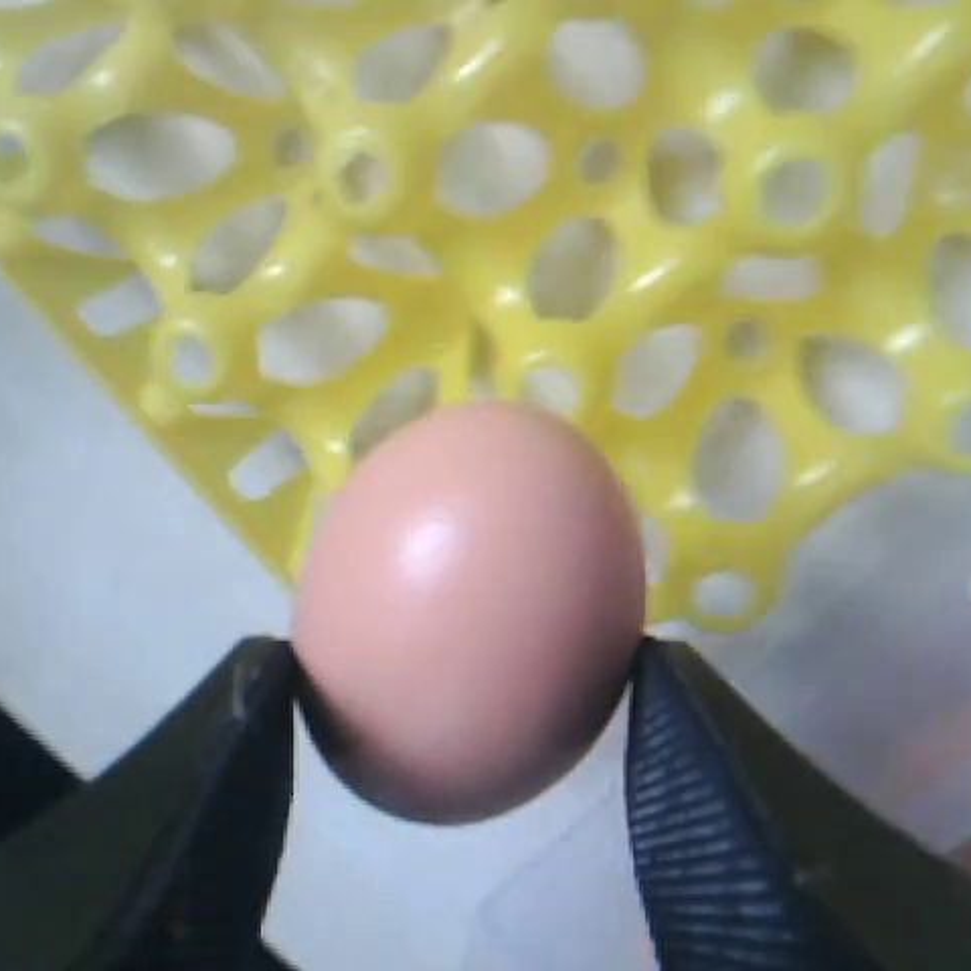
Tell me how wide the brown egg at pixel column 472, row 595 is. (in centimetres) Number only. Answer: 3.8
